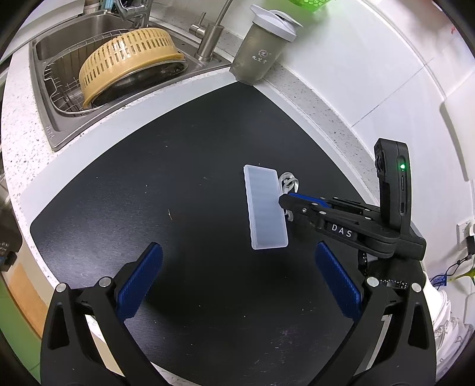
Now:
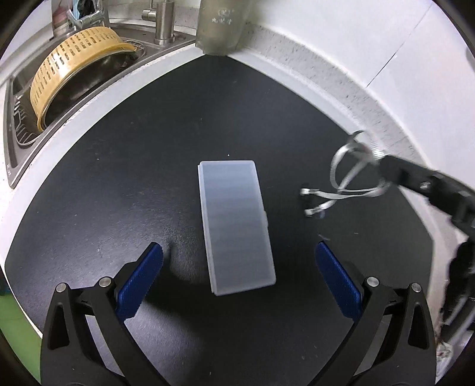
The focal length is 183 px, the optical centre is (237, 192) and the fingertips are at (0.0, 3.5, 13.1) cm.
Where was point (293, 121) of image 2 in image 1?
[296, 147]
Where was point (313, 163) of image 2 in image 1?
[308, 181]
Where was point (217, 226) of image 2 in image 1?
[258, 215]
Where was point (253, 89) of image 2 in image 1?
[269, 117]
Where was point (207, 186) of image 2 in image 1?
[251, 183]
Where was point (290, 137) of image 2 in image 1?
[295, 158]
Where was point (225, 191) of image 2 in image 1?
[261, 188]
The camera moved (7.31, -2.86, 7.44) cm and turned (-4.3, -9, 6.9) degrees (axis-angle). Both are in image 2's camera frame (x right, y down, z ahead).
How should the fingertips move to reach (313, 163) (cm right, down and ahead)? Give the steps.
In image 1: (308, 181)
Lens distortion: small
Corrected for the turn = (308, 181) rotated by (4.3, 9, -6.9) degrees = (341, 155)
Disparity in x = 341 − 313 = 28 px
Pixels from centre = 341 − 237 = 104 px
Depth = (focal length × move right − pixels from centre × move ahead) ÷ disparity = (183 × 7.31 − 104 × 7.44) ÷ 28 = (1337.73 − 773.76) ÷ 28 = 563.97 ÷ 28 = 20.1 cm
Right of the camera ≈ 9.1 cm
Down from the camera ≈ -3.4 cm
Offset = (right, down, depth) − fingertips = (9.1, -3.4, 20.1) − (0.0, 3.5, 13.1) = (9.1, -6.9, 7.0) cm
Is that point where the fingertips would close? no
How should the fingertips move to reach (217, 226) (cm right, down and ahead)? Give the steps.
In image 1: (258, 215)
Lens distortion: small
Corrected for the turn = (258, 215) rotated by (4.3, 9, -6.9) degrees = (290, 197)
Disparity in x = 290 − 217 = 73 px
Pixels from centre = 290 − 237 = 53 px
Depth = (focal length × move right − pixels from centre × move ahead) ÷ disparity = (183 × 7.31 − 53 × 7.44) ÷ 73 = (1337.73 − 394.32) ÷ 73 = 943.41 ÷ 73 = 12.9 cm
Right of the camera = (x − centre x) × depth ÷ focal length = (217 − 237) × 12.9 ÷ 183 = -1.4 cm
Down from the camera = (y − centre y) × depth ÷ focal length = (226 − 192) × 12.9 ÷ 183 = 2.4 cm
Offset = (right, down, depth) − fingertips = (-1.4, 2.4, 12.9) − (0.0, 3.5, 13.1) = (-1.4, -1.1, -0.2) cm
Is that point where the fingertips would close? yes
